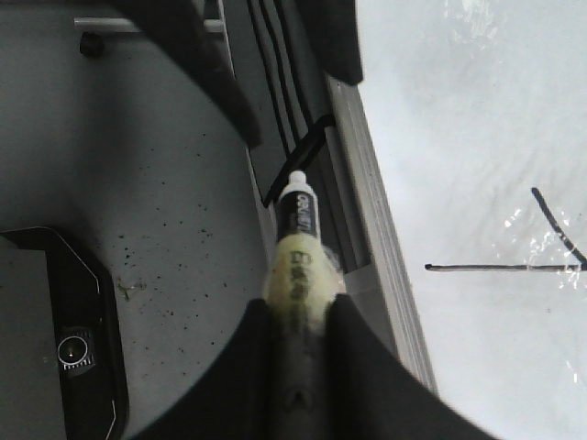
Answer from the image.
<question>How far back from the lens is the spot at [291, 15]? Answer in a sentence.</question>
<answer>The range from the camera to the spot at [291, 15] is 469 mm.</answer>
<question>Which lies at a shorter distance from the camera: the spot at [442, 97] or the spot at [62, 425]? Answer in a sentence.</question>
<answer>The spot at [442, 97] and the spot at [62, 425] differ in depth, and the closer of them is the spot at [442, 97].</answer>
<question>Distance of the spot at [459, 126] from the lens? Answer in a sentence.</question>
<answer>From the viewpoint of this photo, the spot at [459, 126] is 266 mm away.</answer>
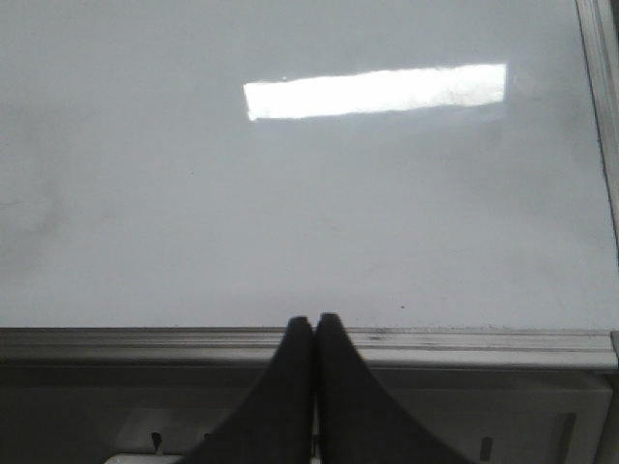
<question>How far back from the lens is the spot at [438, 174]? Answer in a sentence.</question>
<answer>The range from the camera to the spot at [438, 174] is 271 mm.</answer>
<question>Which lies at a shorter distance from the camera: the spot at [283, 348] or the spot at [110, 118]? Answer in a sentence.</question>
<answer>The spot at [283, 348] and the spot at [110, 118] differ in depth, and the closer of them is the spot at [283, 348].</answer>
<question>Distance of the spot at [470, 339] from the lens? Answer in a sentence.</question>
<answer>From the viewpoint of this photo, the spot at [470, 339] is 250 mm away.</answer>
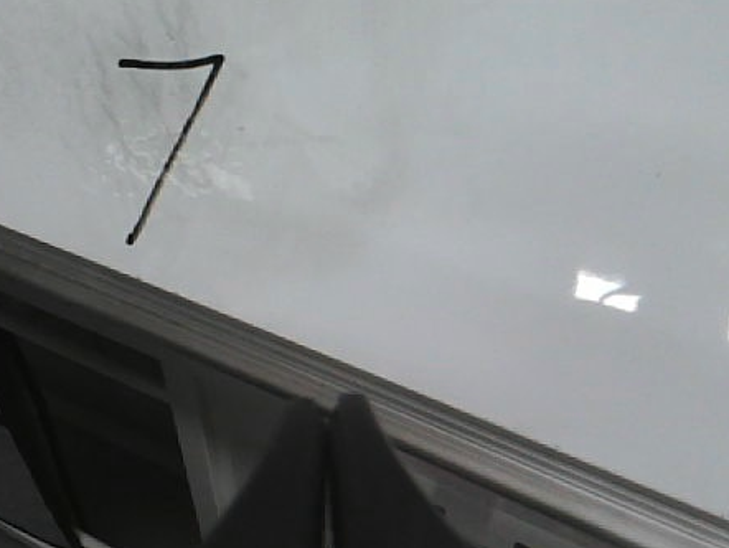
<question>How far back from the lens is the spot at [728, 279]? Answer in a sentence.</question>
<answer>The range from the camera to the spot at [728, 279] is 240 mm.</answer>
<question>Which lies at a shorter distance from the camera: the spot at [541, 38] or the spot at [60, 538]? Answer in a sentence.</question>
<answer>The spot at [541, 38] and the spot at [60, 538] differ in depth, and the closer of them is the spot at [541, 38].</answer>
<question>Distance of the spot at [419, 177] from the lens? Answer in a sentence.</question>
<answer>From the viewpoint of this photo, the spot at [419, 177] is 273 mm away.</answer>
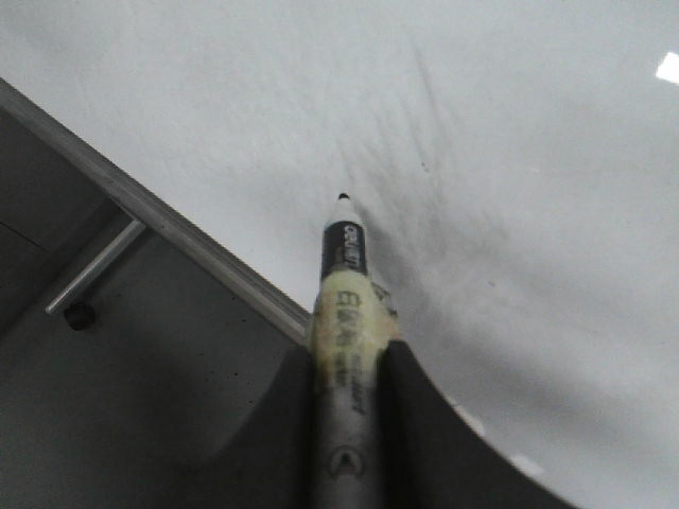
<question>How far back from the lens is the spot at [24, 175]? Answer in a sentence.</question>
<answer>The range from the camera to the spot at [24, 175] is 1034 mm.</answer>
<question>Which lies at a shorter distance from the camera: the spot at [205, 147] or the spot at [123, 424]? Answer in a sentence.</question>
<answer>The spot at [205, 147] and the spot at [123, 424] differ in depth, and the closer of them is the spot at [205, 147].</answer>
<question>Distance of the spot at [79, 356] from the lens? Answer in a sentence.</question>
<answer>From the viewpoint of this photo, the spot at [79, 356] is 1201 mm away.</answer>
